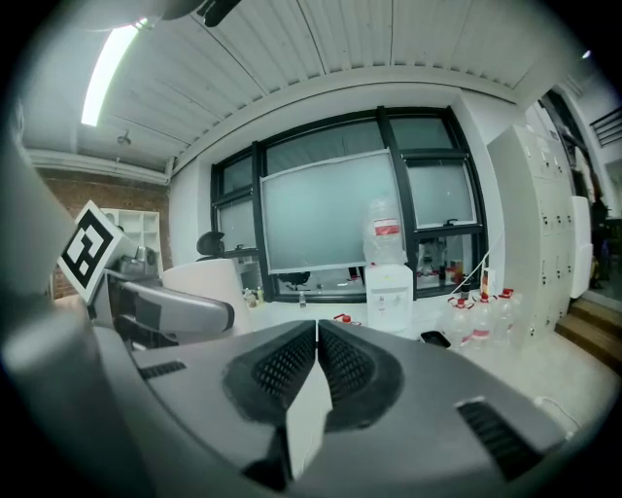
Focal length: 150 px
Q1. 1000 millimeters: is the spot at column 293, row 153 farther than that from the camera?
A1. Yes

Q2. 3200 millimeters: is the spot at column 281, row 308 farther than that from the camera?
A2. No

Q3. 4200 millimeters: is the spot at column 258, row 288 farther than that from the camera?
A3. No

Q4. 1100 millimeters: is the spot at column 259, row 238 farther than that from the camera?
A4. Yes

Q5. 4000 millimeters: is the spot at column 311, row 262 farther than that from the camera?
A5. No

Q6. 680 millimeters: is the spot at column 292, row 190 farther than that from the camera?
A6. Yes

